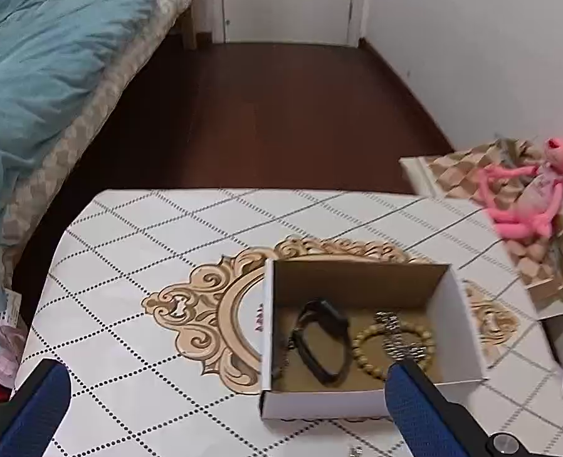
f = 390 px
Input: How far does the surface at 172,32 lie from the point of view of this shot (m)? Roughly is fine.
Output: 2.12 metres
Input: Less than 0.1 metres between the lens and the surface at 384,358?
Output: no
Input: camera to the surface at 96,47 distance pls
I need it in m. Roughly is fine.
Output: 0.69 metres
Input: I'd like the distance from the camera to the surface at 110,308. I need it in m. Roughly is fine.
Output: 0.36 metres
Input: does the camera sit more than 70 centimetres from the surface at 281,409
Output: no
